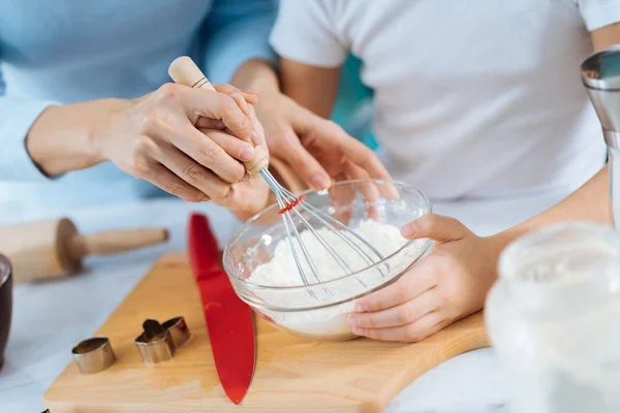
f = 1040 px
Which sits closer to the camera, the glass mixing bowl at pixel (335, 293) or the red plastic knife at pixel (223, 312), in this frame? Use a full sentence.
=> Looking at the glass mixing bowl at pixel (335, 293) and the red plastic knife at pixel (223, 312), what sits nearer the lens is the glass mixing bowl.
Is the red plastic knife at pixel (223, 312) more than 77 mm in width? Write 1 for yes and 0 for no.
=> 0
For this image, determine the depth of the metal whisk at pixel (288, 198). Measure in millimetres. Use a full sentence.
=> The range from the camera to the metal whisk at pixel (288, 198) is 883 mm.
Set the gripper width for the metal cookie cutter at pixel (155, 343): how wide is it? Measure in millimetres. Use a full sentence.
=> The metal cookie cutter at pixel (155, 343) is approximately 39 mm in width.
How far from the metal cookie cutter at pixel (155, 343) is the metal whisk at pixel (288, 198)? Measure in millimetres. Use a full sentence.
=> A straight line from the metal whisk at pixel (288, 198) to the metal cookie cutter at pixel (155, 343) would be 173 mm long.
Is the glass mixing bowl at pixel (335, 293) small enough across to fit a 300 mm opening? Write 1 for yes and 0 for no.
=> 1
